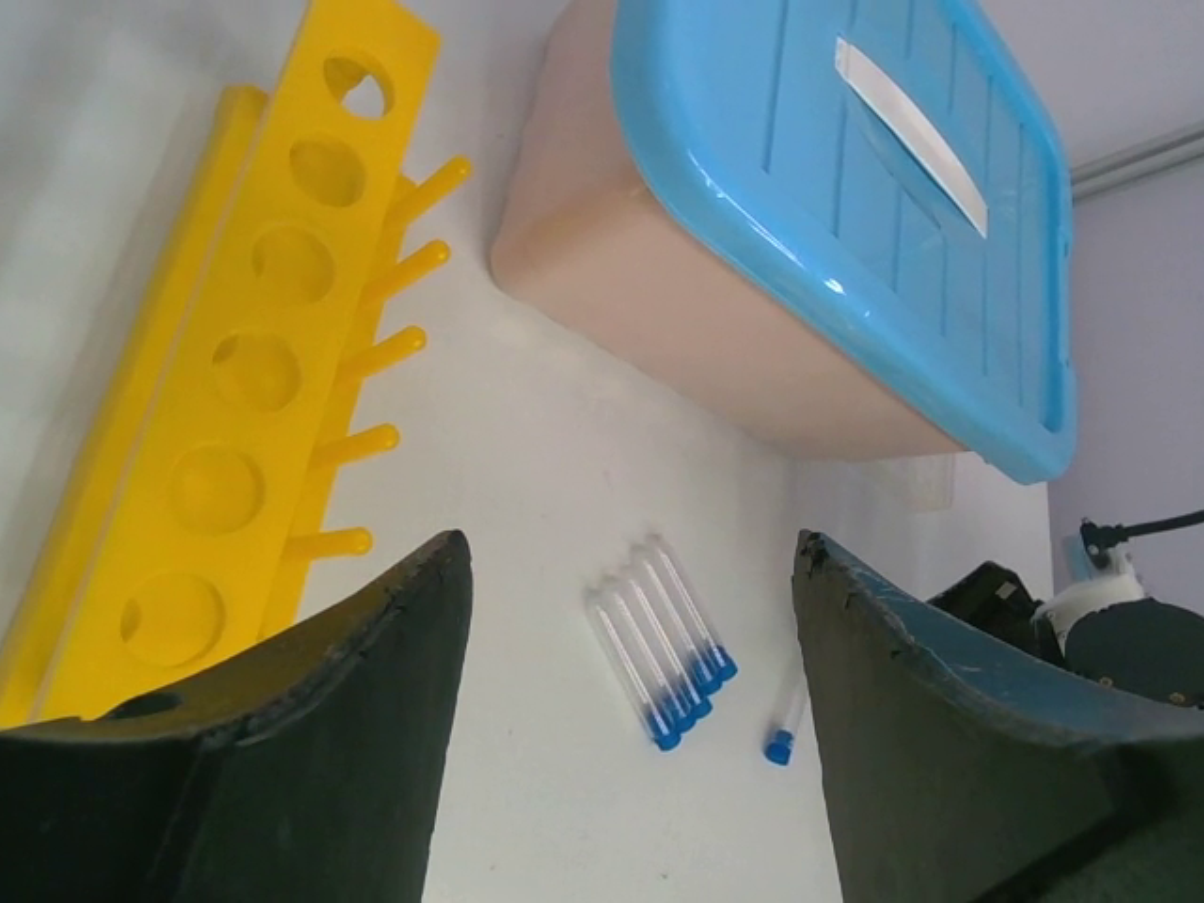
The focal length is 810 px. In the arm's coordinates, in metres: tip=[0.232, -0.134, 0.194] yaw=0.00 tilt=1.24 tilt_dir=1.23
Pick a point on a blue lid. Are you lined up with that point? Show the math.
Blue lid: pixel (838, 126)
Where the gripper would land if lowered straight down: (263, 594)
Gap right in the image ≈ 0.149 m
Gap up in the image ≈ 0.180 m
Image right, in the arm's axes = (cos(yaw), sin(yaw)) = (cos(0.00), sin(0.00)) = (1.000, 0.000)
Image up, in the arm's axes = (-sin(yaw), cos(yaw)) = (0.000, 1.000)
Move = gap right × image right + gap up × image up = 0.149 × (1.000, 0.000) + 0.180 × (0.000, 1.000) = (0.149, 0.180) m
New position = tip + move = (0.232, -0.134) + (0.149, 0.180) = (0.381, 0.046) m
Distance to move = √(0.149² + 0.180²) = 0.234 m
Lined up (within 0.02 m)? 0.234 ≥ 0.02, so no
